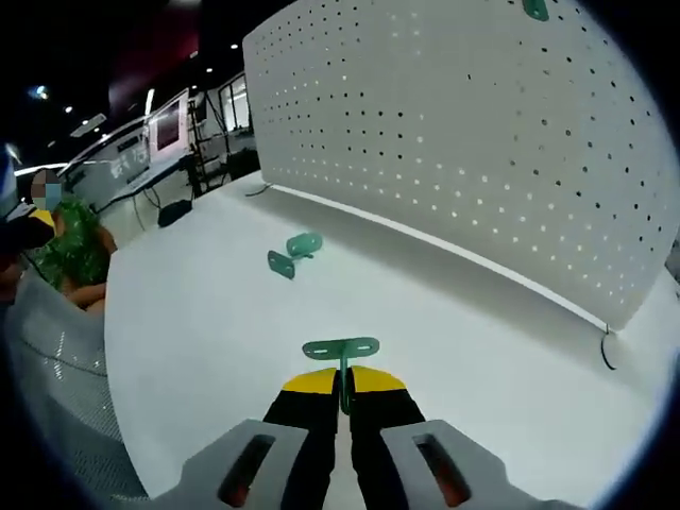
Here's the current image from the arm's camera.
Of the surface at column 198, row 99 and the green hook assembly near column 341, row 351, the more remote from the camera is the surface at column 198, row 99.
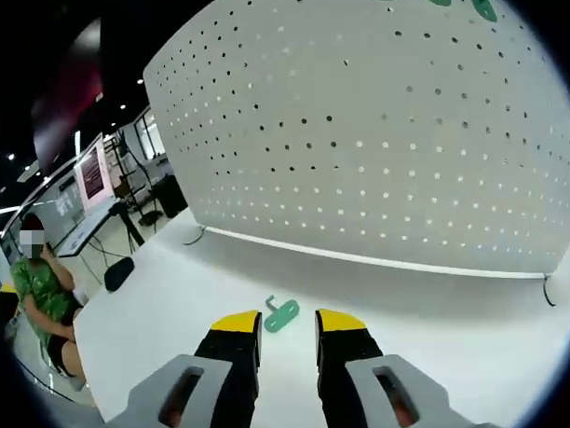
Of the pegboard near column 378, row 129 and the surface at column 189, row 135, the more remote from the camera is the surface at column 189, row 135.
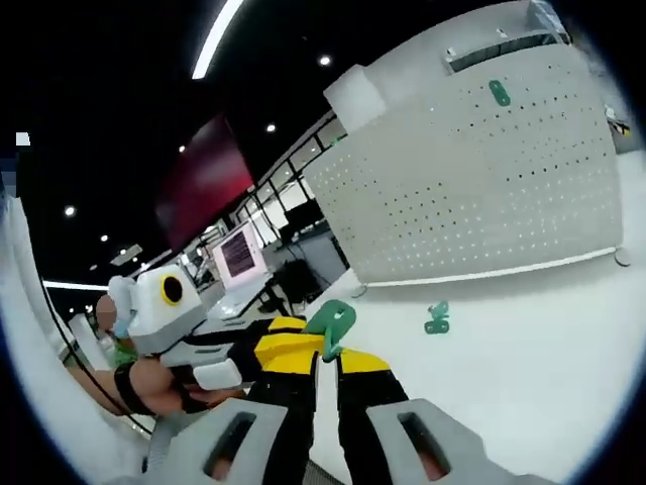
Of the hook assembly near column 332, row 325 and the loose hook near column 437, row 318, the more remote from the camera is the loose hook.
